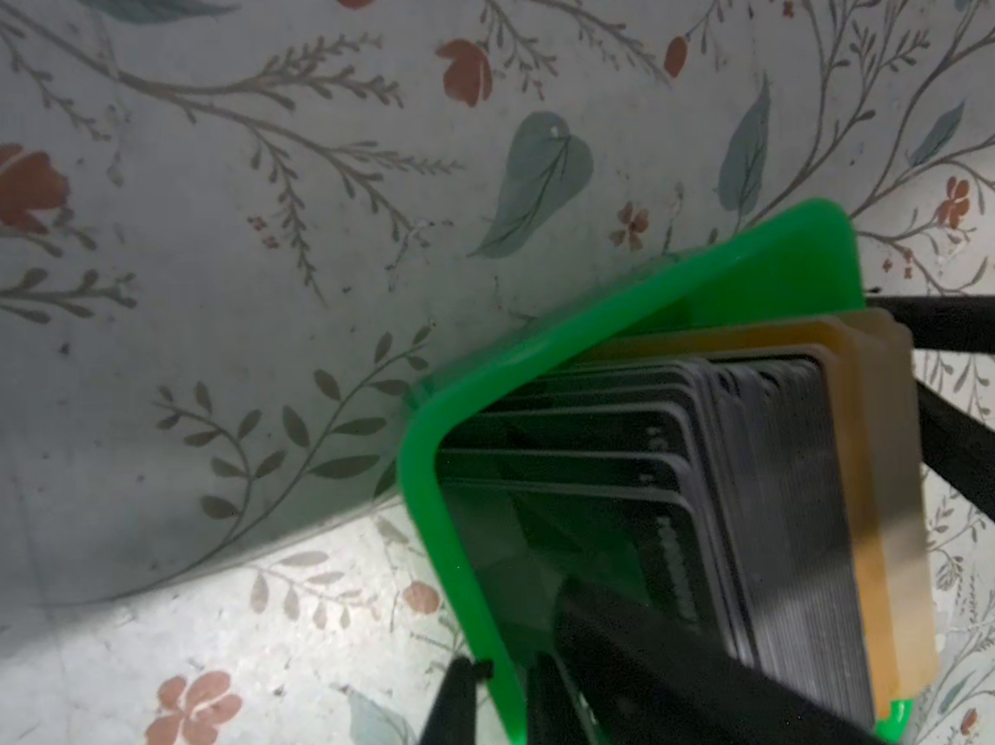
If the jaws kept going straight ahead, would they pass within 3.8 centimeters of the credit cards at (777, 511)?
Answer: No
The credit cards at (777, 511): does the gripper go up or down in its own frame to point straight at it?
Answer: Up
